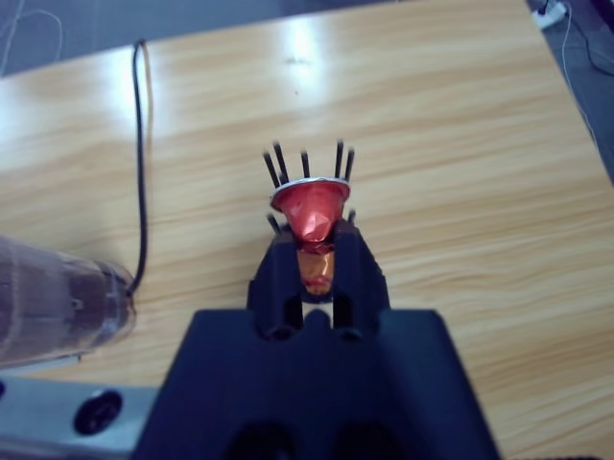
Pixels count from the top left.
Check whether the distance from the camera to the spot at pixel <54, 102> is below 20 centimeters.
Nope.
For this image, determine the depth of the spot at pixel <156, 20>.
136.7 centimeters.
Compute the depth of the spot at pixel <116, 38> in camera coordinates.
134.2 centimeters.
